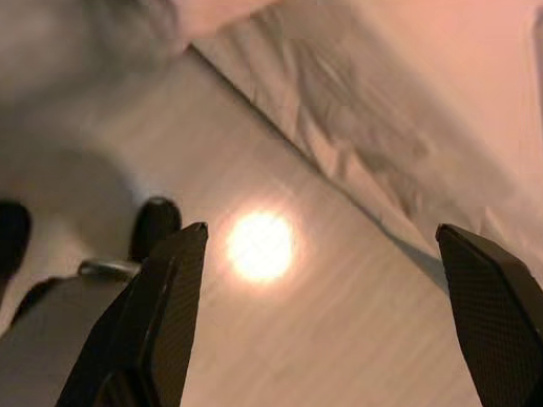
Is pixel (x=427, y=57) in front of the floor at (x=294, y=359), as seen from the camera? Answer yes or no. Yes
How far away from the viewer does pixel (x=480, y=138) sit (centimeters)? Around 28.2 centimeters
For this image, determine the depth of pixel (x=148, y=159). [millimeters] Around 646 millimeters
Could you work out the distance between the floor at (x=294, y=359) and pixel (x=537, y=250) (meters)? Around 0.514 meters
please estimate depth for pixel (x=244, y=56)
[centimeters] Around 40.3 centimeters
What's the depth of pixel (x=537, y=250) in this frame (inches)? Around 13.1 inches
